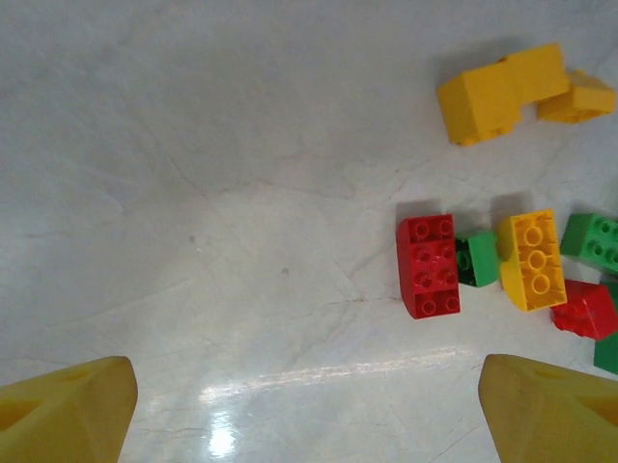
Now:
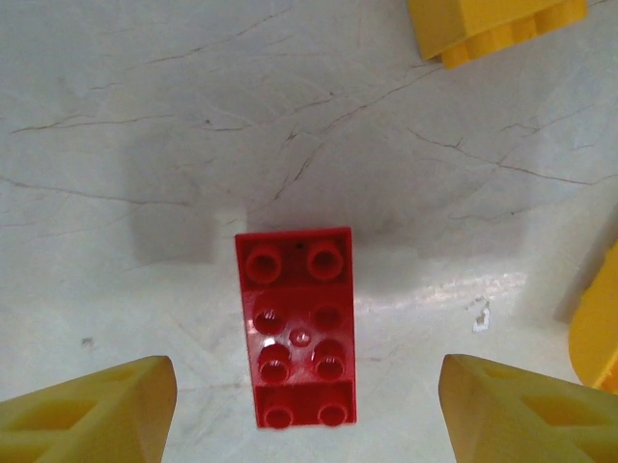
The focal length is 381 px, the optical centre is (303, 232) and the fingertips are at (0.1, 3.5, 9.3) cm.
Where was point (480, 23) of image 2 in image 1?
[481, 129]
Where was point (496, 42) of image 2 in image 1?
[485, 137]
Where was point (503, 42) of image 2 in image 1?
[487, 137]
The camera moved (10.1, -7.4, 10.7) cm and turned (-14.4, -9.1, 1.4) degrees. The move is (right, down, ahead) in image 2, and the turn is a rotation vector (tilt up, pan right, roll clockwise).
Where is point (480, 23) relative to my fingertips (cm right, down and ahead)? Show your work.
In image 1: (481, 129)
Lens distortion: small
With the camera's turn undone = (481, 129) rotated by (14.4, 9.1, -1.4) degrees = (585, -8)
Shift in x = 585 - 480 = 105 px
Pixels from centre = 585 - 303 = 282 px
Depth = (focal length * move right - pixels from centre * move ahead) / shift = (381 * 10.1 - 282 * 10.7) / 105 = (3848.1 - 3017.4) / 105 = 830.7 / 105 = 7.9 cm
Right of the camera = (x - centre x) * depth / focal length = (480 - 303) * 7.9 / 381 = 3.7 cm
Down from the camera = (y - centre y) * depth / focal length = (23 - 232) * 7.9 / 381 = -4.3 cm
Offset = (right, down, depth) - fingertips = (3.7, -4.3, 7.9) - (0.1, 3.5, 9.3) = (3.6, -7.8, -1.4) cm
Between the fingers? no
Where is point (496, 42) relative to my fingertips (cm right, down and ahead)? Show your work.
In image 1: (485, 137)
Lens distortion: small
With the camera's turn undone = (485, 137) rotated by (14.4, 9.1, -1.4) degrees = (589, 3)
Shift in x = 589 - 496 = 93 px
Pixels from centre = 589 - 303 = 286 px
Depth = (focal length * move right - pixels from centre * move ahead) / shift = (381 * 10.1 - 286 * 10.7) / 93 = (3848.1 - 3060.2) / 93 = 787.9 / 93 = 8.5 cm
Right of the camera = (x - centre x) * depth / focal length = (496 - 303) * 8.5 / 381 = 4.3 cm
Down from the camera = (y - centre y) * depth / focal length = (42 - 232) * 8.5 / 381 = -4.2 cm
Offset = (right, down, depth) - fingertips = (4.3, -4.2, 8.5) - (0.1, 3.5, 9.3) = (4.2, -7.7, -0.8) cm
Between the fingers? no
